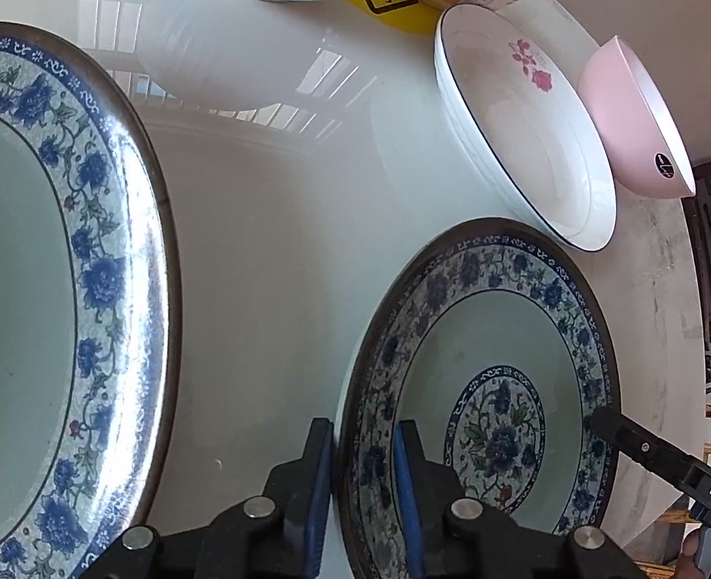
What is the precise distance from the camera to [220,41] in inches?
5.39

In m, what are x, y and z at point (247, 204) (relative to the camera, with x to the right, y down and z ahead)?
(-0.036, -0.029, 0.130)

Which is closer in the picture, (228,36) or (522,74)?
(228,36)

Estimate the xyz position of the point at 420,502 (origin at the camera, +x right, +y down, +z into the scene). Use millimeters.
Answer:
(14, 46, 78)

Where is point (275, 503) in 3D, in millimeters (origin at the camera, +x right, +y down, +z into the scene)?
(-17, 44, 74)

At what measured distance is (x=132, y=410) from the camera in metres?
0.084

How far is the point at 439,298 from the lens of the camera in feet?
0.490

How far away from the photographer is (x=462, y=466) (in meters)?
0.149

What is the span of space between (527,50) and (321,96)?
185 mm

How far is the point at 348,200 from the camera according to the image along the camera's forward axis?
5.99 inches

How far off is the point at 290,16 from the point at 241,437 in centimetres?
18.2

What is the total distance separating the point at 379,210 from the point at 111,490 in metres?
0.135

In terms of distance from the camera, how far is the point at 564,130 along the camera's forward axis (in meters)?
0.254

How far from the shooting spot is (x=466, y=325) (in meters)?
0.160

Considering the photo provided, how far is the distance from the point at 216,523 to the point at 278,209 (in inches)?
3.99

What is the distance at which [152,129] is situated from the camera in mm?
116

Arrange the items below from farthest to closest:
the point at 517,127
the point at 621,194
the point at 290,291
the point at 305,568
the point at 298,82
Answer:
the point at 621,194 → the point at 517,127 → the point at 298,82 → the point at 290,291 → the point at 305,568

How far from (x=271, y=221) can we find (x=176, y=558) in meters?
0.105

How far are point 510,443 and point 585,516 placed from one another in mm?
84

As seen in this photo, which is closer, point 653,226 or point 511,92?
point 511,92

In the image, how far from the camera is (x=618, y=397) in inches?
7.83

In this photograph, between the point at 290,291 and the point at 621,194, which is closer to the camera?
the point at 290,291

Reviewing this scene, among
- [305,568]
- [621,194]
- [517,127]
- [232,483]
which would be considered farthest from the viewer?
[621,194]
